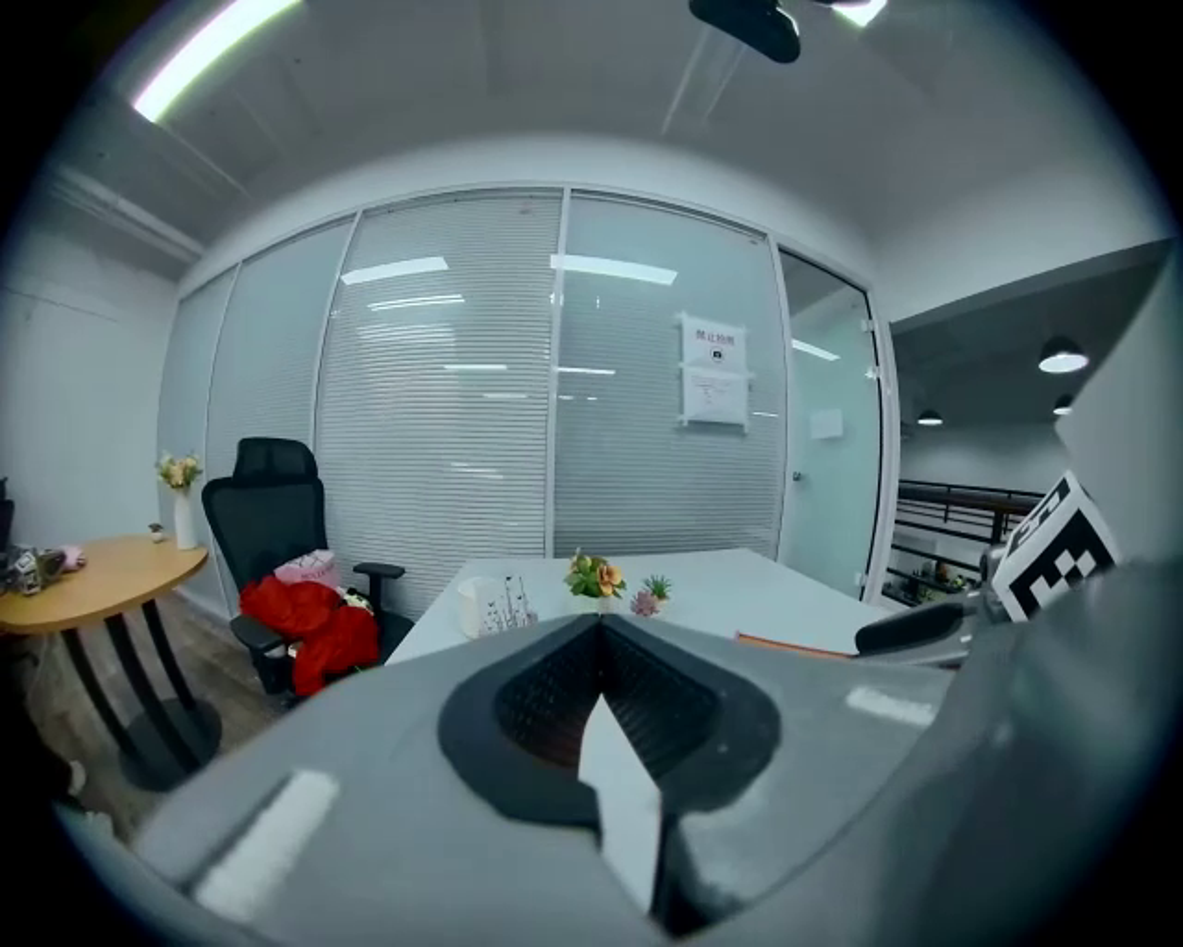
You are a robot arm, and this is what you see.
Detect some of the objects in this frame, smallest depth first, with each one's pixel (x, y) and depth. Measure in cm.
1. small pink succulent plant: [644, 603]; 48.3 cm
2. potted flower plant: [588, 578]; 48.9 cm
3. potted flower plant: [653, 596]; 49.5 cm
4. white paper sign: [705, 343]; 107.7 cm
5. white paper sign: [710, 394]; 109.6 cm
6. white paper sign: [825, 424]; 174.0 cm

